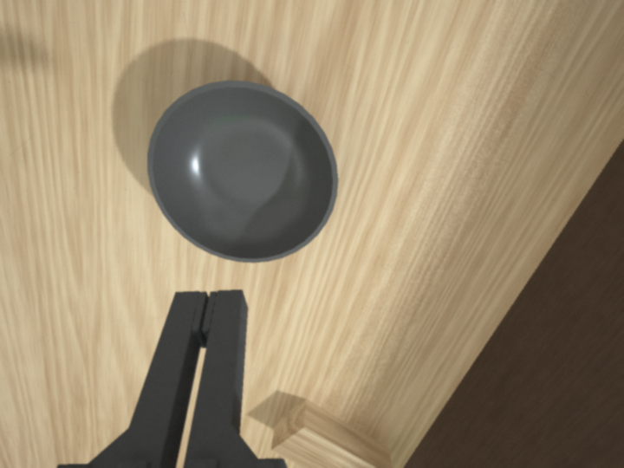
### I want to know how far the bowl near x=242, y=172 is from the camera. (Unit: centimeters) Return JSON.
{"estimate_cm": 22.4}

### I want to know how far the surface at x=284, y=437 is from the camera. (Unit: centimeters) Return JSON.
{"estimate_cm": 31.9}

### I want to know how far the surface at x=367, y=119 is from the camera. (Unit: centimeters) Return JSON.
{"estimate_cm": 21.1}

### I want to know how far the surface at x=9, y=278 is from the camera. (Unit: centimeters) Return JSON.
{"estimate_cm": 27.4}

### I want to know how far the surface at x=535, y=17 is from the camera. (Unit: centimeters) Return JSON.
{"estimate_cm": 18.5}

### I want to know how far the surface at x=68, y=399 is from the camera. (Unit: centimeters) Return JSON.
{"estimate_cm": 34.0}

